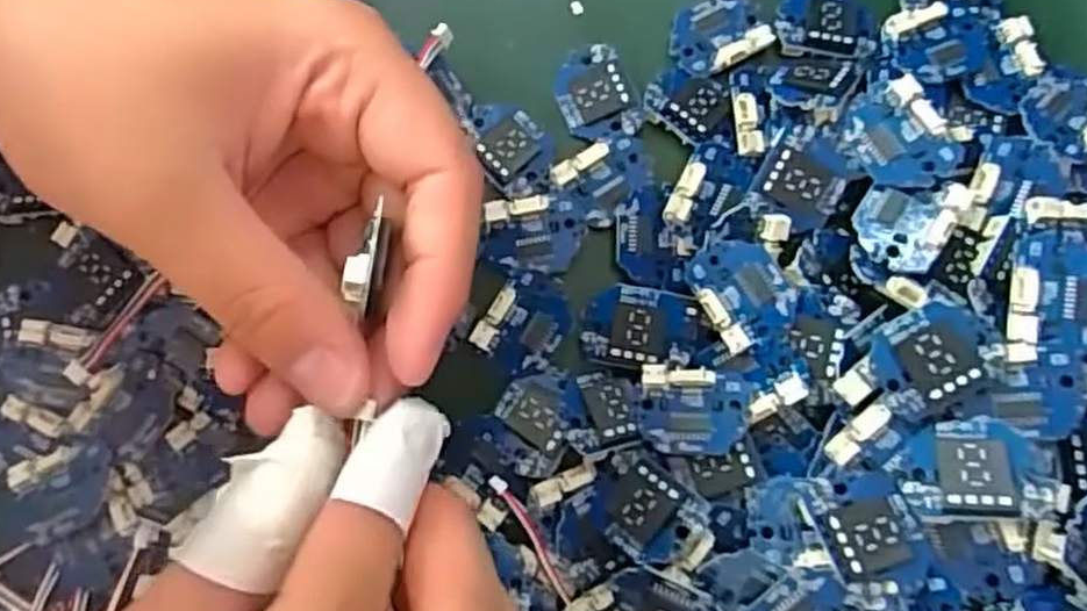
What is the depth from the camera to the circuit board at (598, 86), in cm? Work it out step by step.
Opposite edges: (590, 46), (630, 136)
Real span parallel to the image plane ~ 2.8 cm
Span in pixels = sqrt((630 - 590)**2 + (136 - 46)**2) = 98 px
Focal length ~ 840 px
Distance from the camera = focal length * real span / span in pixels = 840 * 2.8 / 98 = 24.0 cm
